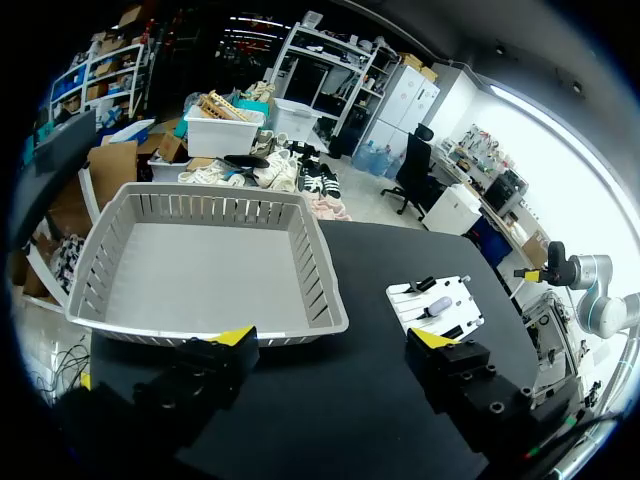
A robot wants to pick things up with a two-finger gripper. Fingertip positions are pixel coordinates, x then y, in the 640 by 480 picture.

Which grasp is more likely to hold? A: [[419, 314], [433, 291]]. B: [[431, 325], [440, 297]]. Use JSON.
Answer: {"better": "B", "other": "slips"}

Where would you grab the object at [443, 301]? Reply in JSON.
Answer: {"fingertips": [[428, 301], [439, 320]]}

